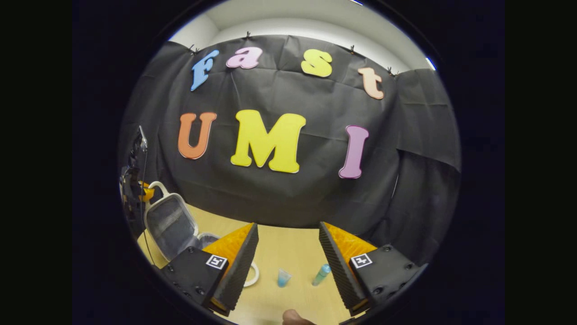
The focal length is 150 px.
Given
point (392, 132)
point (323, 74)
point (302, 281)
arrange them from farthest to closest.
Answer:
1. point (392, 132)
2. point (323, 74)
3. point (302, 281)

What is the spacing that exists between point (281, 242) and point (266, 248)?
92 mm

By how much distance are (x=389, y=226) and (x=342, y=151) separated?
0.798 metres

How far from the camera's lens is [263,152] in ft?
2.274

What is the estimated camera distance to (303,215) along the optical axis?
0.787 metres

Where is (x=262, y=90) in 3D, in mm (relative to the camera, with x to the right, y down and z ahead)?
(-119, -503, 649)

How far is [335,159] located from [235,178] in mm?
514

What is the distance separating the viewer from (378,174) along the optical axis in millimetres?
800

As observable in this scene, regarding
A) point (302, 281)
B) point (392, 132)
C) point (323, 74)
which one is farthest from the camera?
point (392, 132)

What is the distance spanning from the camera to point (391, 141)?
0.770 m

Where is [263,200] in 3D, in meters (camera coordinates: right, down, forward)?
(-0.112, 0.143, 0.754)

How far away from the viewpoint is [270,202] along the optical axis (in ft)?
2.477

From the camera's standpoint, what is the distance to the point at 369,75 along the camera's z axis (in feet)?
2.126

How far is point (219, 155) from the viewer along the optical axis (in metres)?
0.732

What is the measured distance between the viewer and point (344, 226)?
2.787ft

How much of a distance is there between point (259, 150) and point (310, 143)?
0.811ft

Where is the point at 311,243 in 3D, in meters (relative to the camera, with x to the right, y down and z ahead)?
(0.139, 0.399, 0.688)

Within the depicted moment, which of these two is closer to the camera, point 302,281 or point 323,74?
point 302,281

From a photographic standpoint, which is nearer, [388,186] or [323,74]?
[323,74]

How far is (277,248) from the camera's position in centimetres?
62.6

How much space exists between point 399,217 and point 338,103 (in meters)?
0.971

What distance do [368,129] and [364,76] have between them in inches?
17.60

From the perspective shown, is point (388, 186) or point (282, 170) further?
point (388, 186)
